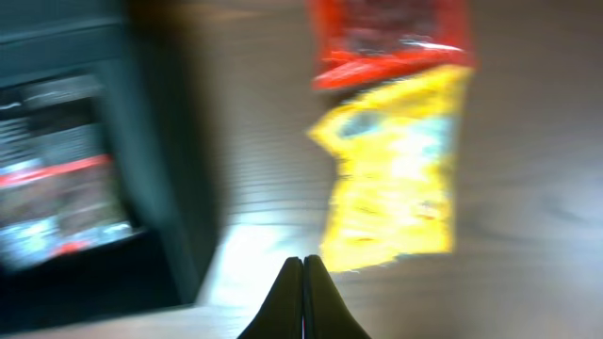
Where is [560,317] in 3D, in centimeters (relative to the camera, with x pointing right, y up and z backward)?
(27.1, -15.5, -31.4)

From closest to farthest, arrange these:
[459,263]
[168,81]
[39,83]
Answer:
1. [168,81]
2. [39,83]
3. [459,263]

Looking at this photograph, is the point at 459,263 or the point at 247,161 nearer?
the point at 247,161

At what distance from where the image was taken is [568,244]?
11.49 inches

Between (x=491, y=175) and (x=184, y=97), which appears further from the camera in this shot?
(x=491, y=175)

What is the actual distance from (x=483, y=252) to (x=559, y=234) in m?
0.073

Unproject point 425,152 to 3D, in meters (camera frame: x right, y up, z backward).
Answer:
(0.099, 0.012, -0.237)

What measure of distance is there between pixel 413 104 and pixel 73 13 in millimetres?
217

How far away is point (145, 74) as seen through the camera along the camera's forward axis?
182mm

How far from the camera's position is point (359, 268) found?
0.955 ft

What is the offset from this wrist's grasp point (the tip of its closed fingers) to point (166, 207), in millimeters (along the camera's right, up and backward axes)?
(-83, 10, -96)

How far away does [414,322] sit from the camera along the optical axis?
1.017 ft

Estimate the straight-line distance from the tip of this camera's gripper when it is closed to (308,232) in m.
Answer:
0.187

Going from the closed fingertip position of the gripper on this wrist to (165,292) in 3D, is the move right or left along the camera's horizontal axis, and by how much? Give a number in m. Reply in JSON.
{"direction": "left", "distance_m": 0.093}

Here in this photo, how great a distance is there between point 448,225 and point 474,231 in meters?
0.027

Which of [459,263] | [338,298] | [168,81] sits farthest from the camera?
[459,263]

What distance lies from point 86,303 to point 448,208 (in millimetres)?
304

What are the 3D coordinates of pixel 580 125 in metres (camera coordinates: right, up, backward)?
(0.244, 0.037, -0.262)

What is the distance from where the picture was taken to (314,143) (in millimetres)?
259

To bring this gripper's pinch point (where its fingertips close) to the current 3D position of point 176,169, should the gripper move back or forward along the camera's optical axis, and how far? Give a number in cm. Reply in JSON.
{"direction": "forward", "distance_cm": 11.8}

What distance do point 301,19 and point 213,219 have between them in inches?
7.18

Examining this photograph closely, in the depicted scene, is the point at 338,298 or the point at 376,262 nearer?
the point at 338,298

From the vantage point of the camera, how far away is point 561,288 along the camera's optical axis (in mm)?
305

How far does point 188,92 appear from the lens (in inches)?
9.64

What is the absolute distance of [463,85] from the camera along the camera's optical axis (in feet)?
0.821

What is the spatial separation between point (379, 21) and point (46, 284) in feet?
1.096

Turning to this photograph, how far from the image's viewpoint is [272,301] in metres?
0.065
